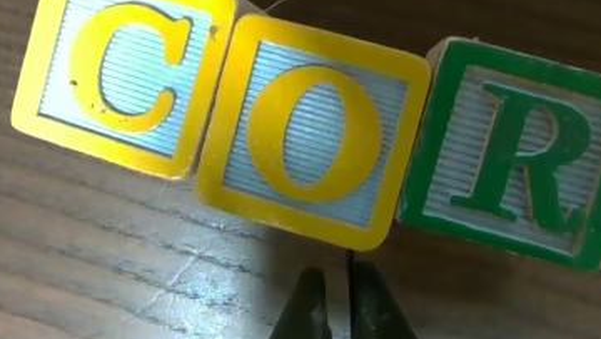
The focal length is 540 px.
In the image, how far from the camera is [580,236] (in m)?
0.076

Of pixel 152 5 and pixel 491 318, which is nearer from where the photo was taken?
pixel 152 5

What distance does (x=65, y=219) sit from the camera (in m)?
0.118

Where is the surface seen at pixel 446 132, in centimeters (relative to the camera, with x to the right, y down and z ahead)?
(2.1, -0.5, 7.6)

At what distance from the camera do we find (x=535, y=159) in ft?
0.245

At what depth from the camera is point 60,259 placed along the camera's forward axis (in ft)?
0.392

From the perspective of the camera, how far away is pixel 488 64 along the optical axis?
0.241 feet

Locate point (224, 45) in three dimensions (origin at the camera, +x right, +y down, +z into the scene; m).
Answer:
(-0.011, -0.018, 0.079)

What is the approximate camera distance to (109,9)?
0.262 feet

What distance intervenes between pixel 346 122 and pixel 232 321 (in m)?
0.058

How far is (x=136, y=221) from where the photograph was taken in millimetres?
116

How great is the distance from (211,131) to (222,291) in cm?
4.6

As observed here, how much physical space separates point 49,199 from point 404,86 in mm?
82

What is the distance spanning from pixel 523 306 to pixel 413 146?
5.1cm

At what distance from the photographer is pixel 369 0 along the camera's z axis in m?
0.103

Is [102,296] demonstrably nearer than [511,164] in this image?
No

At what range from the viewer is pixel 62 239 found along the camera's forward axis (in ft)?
0.390

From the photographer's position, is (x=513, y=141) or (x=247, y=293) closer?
(x=513, y=141)

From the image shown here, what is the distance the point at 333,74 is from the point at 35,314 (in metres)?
0.088

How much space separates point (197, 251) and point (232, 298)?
0.012m

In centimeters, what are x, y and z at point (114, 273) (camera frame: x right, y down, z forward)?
(-3.9, 2.1, 11.8)
